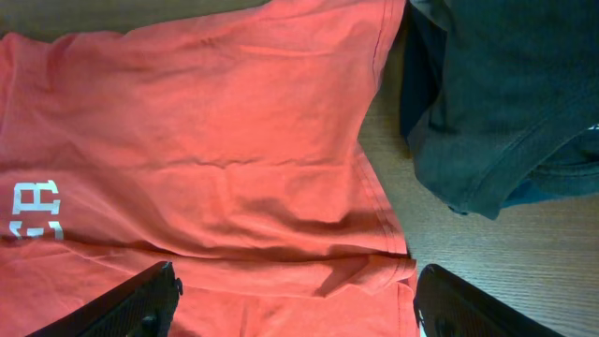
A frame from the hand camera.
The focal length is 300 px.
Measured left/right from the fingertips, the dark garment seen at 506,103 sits 13 cm right.
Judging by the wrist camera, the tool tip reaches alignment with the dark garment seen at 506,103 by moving up.
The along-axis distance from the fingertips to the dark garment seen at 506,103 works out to 12 cm.
